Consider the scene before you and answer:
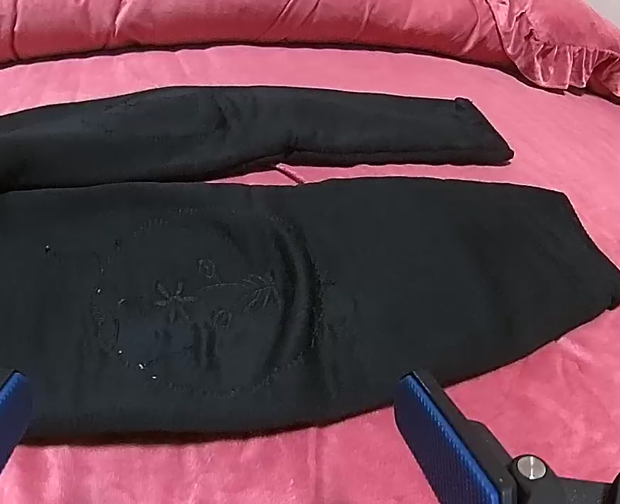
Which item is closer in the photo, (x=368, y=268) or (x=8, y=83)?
(x=368, y=268)

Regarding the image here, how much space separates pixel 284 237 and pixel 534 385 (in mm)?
196

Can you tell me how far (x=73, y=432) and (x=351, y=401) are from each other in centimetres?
14.2

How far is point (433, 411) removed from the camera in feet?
0.315

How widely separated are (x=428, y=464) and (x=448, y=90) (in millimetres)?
624

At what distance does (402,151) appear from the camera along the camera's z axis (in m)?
0.406

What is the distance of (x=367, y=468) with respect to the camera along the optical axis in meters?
0.199

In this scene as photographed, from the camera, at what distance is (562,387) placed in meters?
0.245

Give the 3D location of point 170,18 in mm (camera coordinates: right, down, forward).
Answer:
(-199, -363, 578)

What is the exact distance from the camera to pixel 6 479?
0.157 metres

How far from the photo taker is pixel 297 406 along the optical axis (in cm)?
21.1

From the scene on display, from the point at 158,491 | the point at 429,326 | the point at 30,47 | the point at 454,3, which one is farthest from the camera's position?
the point at 454,3

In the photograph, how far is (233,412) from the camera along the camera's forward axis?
203 millimetres

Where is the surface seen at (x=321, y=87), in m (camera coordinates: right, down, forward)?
(0.021, -0.212, 0.540)

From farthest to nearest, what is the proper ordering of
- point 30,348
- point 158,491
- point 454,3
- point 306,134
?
1. point 454,3
2. point 306,134
3. point 30,348
4. point 158,491

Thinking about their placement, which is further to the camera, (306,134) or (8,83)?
(8,83)

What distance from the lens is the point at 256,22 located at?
625 millimetres

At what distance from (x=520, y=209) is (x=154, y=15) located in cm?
57.0

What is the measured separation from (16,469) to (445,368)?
24.1 cm

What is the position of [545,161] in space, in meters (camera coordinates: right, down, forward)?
(0.304, -0.108, 0.485)

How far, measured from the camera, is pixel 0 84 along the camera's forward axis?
1.623 feet

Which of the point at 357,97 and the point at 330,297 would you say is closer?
the point at 330,297

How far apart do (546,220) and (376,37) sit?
49.0 centimetres
